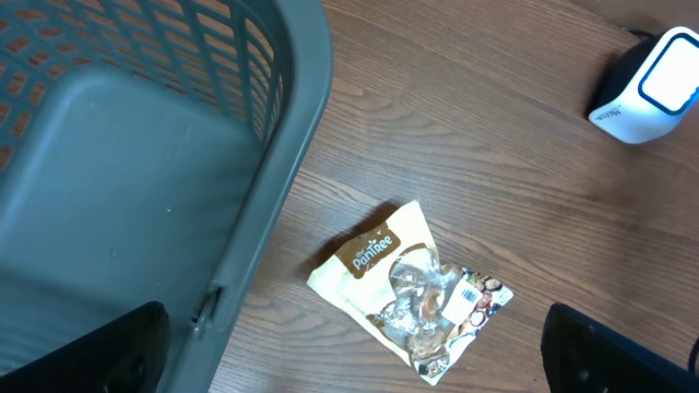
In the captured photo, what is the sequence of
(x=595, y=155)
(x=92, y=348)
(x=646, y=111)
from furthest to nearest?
(x=595, y=155) → (x=646, y=111) → (x=92, y=348)

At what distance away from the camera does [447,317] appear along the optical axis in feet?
1.386

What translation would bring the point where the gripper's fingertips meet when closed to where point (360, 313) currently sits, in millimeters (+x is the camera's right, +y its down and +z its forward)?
(12, 102, 320)

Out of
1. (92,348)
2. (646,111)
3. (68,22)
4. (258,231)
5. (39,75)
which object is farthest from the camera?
(646,111)

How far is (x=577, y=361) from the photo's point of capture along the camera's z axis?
75 mm

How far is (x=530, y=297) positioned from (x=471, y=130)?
23.8 centimetres

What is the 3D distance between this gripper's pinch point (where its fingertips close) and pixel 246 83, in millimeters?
236

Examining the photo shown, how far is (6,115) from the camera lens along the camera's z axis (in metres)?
0.331

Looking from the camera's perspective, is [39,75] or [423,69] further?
[423,69]

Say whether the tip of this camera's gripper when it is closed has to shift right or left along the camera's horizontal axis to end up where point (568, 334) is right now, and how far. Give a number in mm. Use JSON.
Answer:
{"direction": "right", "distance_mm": 50}

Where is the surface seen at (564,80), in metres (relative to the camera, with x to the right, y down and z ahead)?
(0.303, -0.168, 0.502)

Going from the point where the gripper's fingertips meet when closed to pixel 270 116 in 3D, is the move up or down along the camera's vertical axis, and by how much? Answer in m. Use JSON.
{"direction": "up", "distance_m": 0.098}

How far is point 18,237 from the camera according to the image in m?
0.369

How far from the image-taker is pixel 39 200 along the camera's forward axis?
374mm

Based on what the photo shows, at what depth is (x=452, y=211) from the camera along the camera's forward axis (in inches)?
18.19

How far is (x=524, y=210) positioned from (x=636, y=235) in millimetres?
182

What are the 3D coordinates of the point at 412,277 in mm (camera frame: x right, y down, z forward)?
(71, 94, 417)

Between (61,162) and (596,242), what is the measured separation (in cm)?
67.7

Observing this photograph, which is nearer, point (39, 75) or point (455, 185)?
point (39, 75)

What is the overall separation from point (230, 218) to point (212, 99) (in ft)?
0.433

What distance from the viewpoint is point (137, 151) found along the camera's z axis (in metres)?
0.392

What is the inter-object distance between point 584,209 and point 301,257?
15.65 inches

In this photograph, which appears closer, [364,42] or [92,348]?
[92,348]

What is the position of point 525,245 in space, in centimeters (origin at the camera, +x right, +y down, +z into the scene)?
(23.5, 6.4, 47.6)

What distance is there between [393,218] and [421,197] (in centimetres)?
5.7

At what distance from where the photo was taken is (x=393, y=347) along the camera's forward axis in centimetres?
42.6

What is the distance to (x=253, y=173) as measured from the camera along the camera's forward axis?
0.411m
